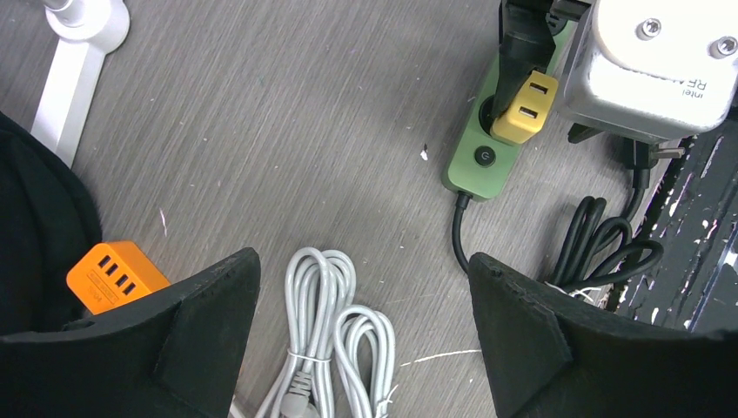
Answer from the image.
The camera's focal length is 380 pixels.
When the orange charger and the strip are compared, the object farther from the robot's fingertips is the orange charger.
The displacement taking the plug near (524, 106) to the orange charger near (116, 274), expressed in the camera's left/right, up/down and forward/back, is 31.1 cm left, 12.2 cm down and 5.5 cm forward.
